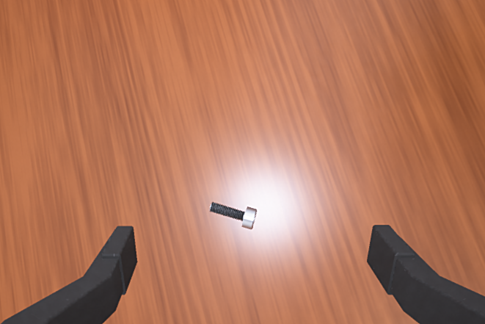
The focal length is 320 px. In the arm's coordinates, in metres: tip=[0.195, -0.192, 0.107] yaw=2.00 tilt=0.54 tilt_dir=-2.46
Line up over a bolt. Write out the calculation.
Bolt: at (236, 214)
Where the gripper would land: (257, 232)
Gap right in the picture ≈ -0.011 m
Gap up in the picture ≈ 0.009 m
Picture right, in the arm's axes = (cos(yaw), sin(yaw)) = (cos(2.00), sin(2.00)) = (-0.416, 0.909)
Picture up, in the arm's axes = (-sin(yaw), cos(yaw)) = (-0.909, -0.416)
Move = gap right × picture right + gap up × picture up = -0.011 × (-0.416, 0.909) + 0.009 × (-0.909, -0.416) = (-0.004, -0.014) m
New position = tip + move = (0.195, -0.192) + (-0.004, -0.014) = (0.191, -0.206) m
Length of the move = √((-0.004)² + (-0.014)²) = 0.015 m
Already lined up (within 0.02 m)? 0.015 < 0.02, so yes
